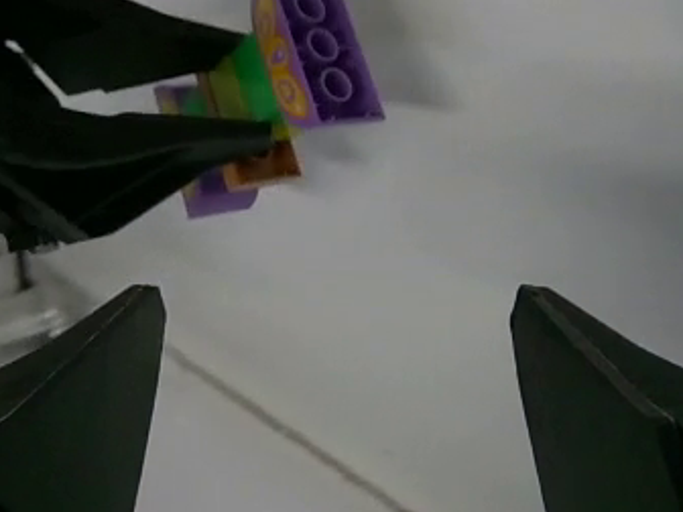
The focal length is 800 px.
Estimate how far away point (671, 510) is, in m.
0.079
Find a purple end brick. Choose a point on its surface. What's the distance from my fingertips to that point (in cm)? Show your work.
Where the fingertips would meet: at (337, 303), depth ≈ 14.9 cm
Purple end brick: at (322, 76), depth ≈ 27.9 cm
Forward = object depth − fingertip depth = 27.9 − 14.9 = 13.0 cm
Right of the fingertips ≈ -0.8 cm
Down from the fingertips ≈ -6.0 cm
Total distance = √(forward² + right² + down²) = √(13.0² + (-0.8)² + (-6.0)²) = 14.3 cm
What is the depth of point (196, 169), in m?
0.302
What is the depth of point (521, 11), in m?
0.302
